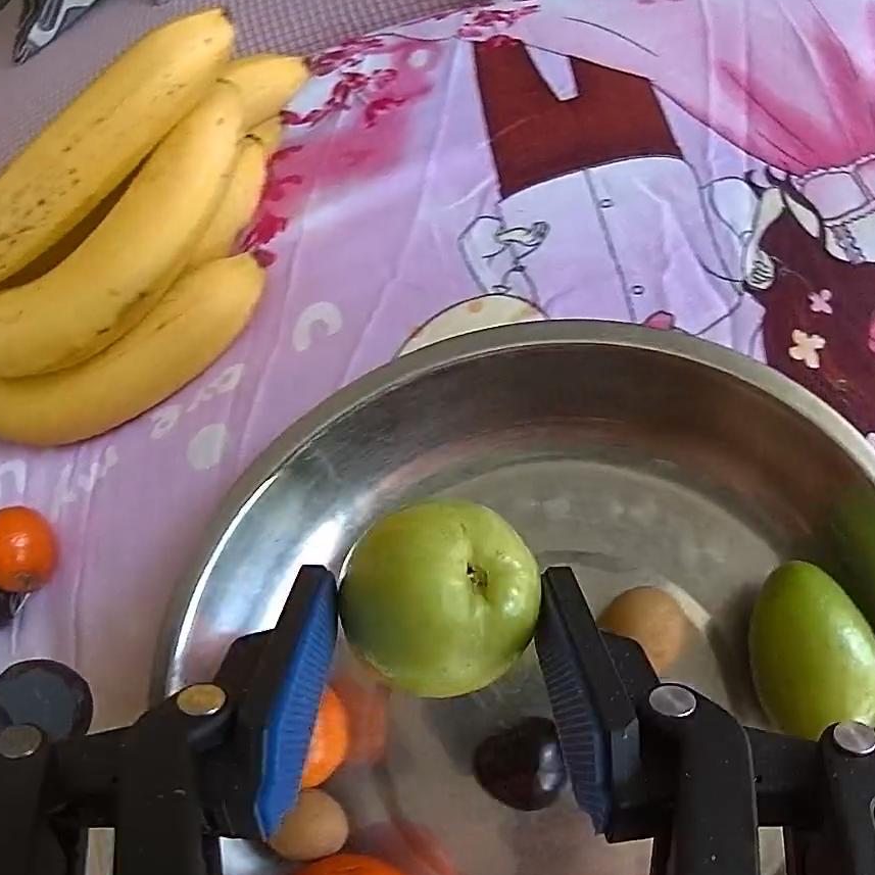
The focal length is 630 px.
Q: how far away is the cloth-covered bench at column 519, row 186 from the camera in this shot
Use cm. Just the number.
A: 24.1
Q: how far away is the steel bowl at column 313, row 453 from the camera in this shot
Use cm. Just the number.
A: 18.4
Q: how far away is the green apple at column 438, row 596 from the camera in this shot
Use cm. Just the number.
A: 10.6
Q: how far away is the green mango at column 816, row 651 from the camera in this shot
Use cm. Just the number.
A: 13.0
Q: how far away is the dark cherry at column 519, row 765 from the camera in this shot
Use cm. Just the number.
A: 14.9
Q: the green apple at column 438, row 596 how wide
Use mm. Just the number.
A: 37
